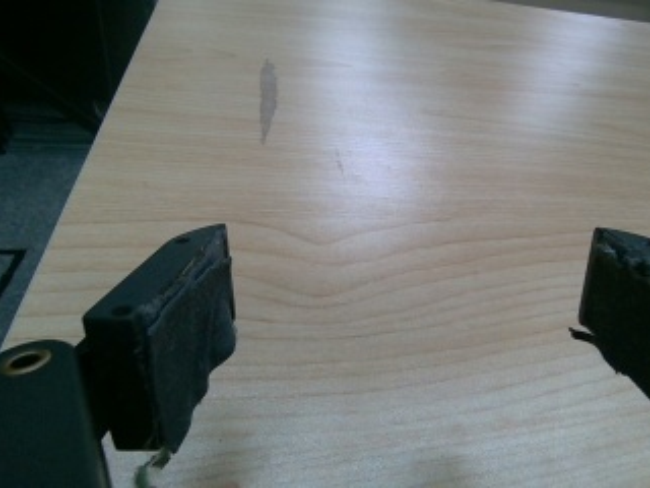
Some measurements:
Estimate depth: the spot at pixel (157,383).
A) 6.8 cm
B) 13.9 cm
A
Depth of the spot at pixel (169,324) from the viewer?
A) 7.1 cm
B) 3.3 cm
A
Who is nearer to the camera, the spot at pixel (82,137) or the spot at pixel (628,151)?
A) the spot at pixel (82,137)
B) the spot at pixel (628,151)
B
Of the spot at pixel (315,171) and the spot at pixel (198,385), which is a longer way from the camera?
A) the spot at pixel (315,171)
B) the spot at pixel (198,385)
A
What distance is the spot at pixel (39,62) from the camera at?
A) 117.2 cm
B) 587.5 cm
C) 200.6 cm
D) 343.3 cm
A
